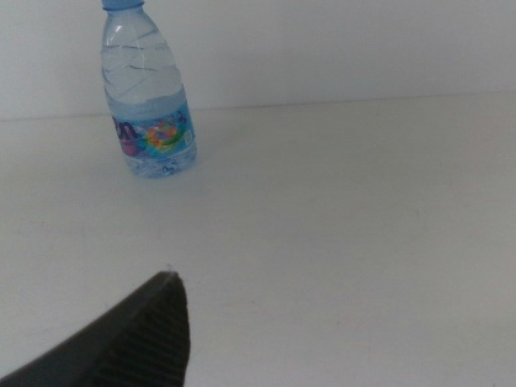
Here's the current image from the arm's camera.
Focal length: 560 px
What is the distance between the camera and the bottle in millimetres?
Answer: 476 millimetres.
am i left of the bottle
(Y/N)
Answer: N.
